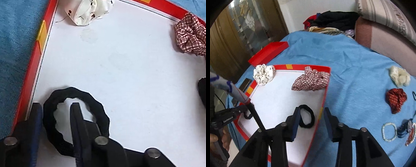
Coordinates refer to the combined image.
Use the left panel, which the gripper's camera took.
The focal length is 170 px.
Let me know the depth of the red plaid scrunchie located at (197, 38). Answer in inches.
Roughly 9 inches
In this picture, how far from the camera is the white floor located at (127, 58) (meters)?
Roughly 0.19 meters
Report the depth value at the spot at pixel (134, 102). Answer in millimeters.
Roughly 167 millimeters
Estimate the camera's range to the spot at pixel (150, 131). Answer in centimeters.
Roughly 16 centimeters
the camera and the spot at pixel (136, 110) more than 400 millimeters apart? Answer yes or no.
No
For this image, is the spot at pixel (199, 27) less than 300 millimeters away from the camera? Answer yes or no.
Yes
